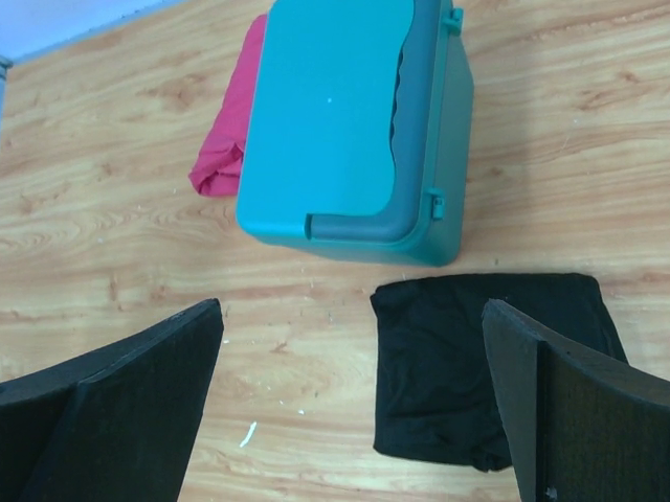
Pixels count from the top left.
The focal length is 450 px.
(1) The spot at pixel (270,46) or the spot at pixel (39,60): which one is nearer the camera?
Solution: the spot at pixel (270,46)
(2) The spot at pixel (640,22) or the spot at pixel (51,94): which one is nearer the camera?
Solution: the spot at pixel (640,22)
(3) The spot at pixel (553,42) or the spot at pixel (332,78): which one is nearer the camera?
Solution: the spot at pixel (332,78)
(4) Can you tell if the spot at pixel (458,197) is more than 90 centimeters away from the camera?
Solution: no
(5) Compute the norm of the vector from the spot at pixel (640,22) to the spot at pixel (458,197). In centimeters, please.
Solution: 23.2 centimeters
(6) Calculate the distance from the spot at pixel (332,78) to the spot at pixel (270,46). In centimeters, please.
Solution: 7.2 centimeters
